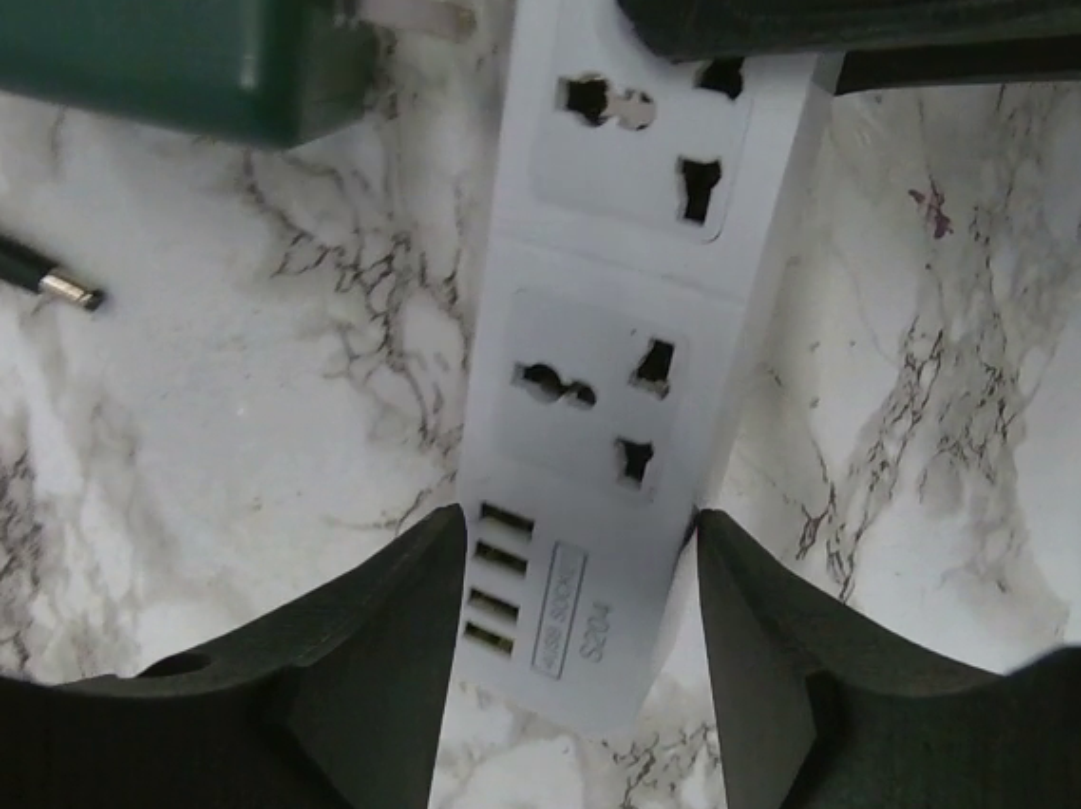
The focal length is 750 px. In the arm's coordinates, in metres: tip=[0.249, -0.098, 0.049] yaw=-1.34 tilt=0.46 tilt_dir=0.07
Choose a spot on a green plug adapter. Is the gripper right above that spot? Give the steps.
Green plug adapter: pixel (234, 54)
Where the gripper would land: (580, 526)
Gap right in the image ≈ -0.042 m
Gap up in the image ≈ 0.084 m
Image right, in the arm's axes = (cos(yaw), sin(yaw)) = (cos(-1.34), sin(-1.34)) = (0.229, -0.973)
Image up, in the arm's axes = (-sin(yaw), cos(yaw)) = (0.973, 0.229)
Move = gap right × image right + gap up × image up = -0.042 × (0.229, -0.973) + 0.084 × (0.973, 0.229) = (0.072, 0.060) m
Goal = tip + move = (0.249, -0.098) + (0.072, 0.060) = (0.321, -0.038) m
Length of the move = √(0.072² + 0.060²) = 0.094 m
Lined up (within 0.02 m)? 0.094 ≥ 0.02, so no
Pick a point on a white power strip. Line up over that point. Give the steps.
White power strip: pixel (648, 204)
Where the gripper would land: (580, 526)
Gap right in the image ≈ 0.012 m
Gap up in the image ≈ 0.063 m
Image right, in the arm's axes = (cos(yaw), sin(yaw)) = (cos(-1.34), sin(-1.34)) = (0.229, -0.973)
Image up, in the arm's axes = (-sin(yaw), cos(yaw)) = (0.973, 0.229)
Move = gap right × image right + gap up × image up = 0.012 × (0.229, -0.973) + 0.063 × (0.973, 0.229) = (0.064, 0.003) m
Goal = tip + move = (0.249, -0.098) + (0.064, 0.003) = (0.313, -0.095) m
Length of the move = √(0.064² + 0.003²) = 0.064 m
Lined up before the move (within 0.02 m)? 0.064 ≥ 0.02, so no
